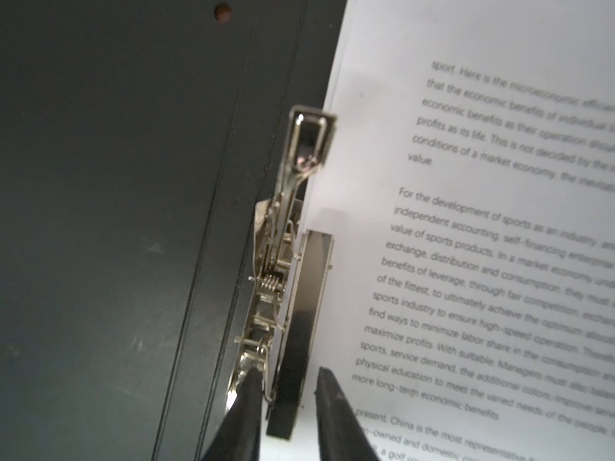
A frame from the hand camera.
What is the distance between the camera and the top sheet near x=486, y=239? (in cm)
10.4 cm.
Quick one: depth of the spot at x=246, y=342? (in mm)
Roughly 104 mm.
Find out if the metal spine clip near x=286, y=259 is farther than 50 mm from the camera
yep
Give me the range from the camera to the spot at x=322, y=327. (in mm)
101 mm, roughly.
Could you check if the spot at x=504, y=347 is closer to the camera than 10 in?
yep
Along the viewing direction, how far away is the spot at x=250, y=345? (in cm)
I'd say 10.4 cm.
